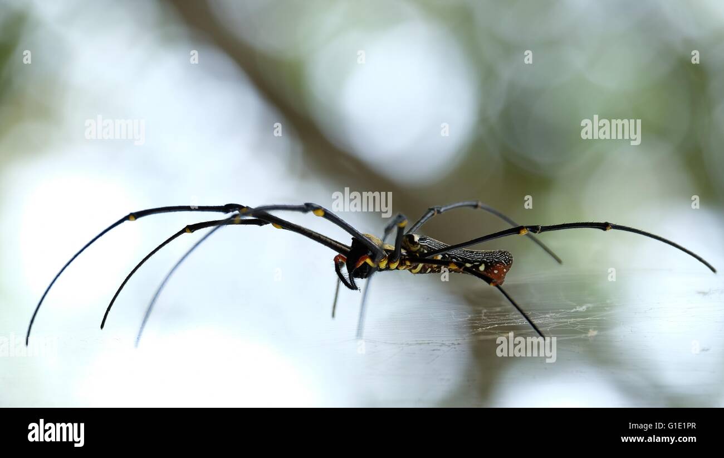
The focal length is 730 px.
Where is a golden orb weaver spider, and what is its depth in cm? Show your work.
Location: (365, 246)
Edge pixels: (50, 281), (699, 256)
Apparent span = sqrt((699 - 50)**2 + (281 - 256)**2) = 649 px
True span ~ 14.0 cm
Distance from the camera = focal length * true span / apparent span = 730 * 14.0 / 649 = 15.7 cm
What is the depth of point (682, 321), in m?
0.154
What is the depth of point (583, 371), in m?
0.140
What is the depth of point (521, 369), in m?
0.142
